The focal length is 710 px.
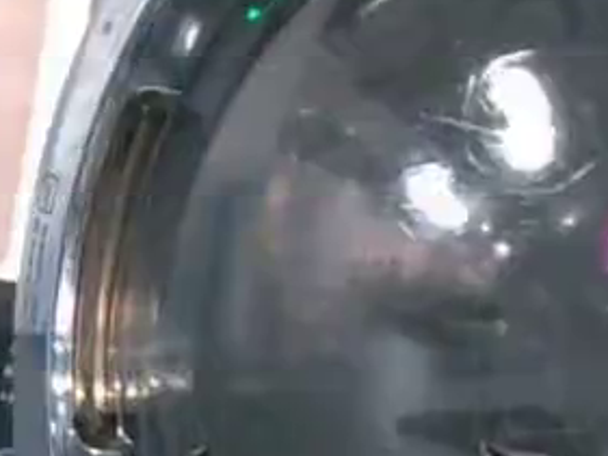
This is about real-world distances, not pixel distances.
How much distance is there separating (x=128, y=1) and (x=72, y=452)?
228mm

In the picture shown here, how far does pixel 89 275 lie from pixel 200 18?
0.468ft

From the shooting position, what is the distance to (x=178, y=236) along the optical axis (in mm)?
395

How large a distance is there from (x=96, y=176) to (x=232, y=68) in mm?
90

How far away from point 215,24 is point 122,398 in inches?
7.90

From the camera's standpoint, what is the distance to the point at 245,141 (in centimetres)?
39.3

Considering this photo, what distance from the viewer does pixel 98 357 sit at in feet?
1.230

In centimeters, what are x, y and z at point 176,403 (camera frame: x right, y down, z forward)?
(-7.0, 9.7, 38.4)

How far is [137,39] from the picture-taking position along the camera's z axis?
35.0 cm

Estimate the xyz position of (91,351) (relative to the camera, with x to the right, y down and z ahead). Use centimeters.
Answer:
(-11.3, 6.6, 37.3)

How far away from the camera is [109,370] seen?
37.7 centimetres

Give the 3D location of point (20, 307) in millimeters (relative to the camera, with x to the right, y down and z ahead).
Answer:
(-156, 44, 388)

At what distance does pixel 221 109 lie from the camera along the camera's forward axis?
38.7 cm

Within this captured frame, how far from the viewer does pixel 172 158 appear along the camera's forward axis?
387 millimetres

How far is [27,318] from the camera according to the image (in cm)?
38.1

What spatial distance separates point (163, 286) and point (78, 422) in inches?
3.34

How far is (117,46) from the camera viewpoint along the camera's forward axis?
0.351 meters
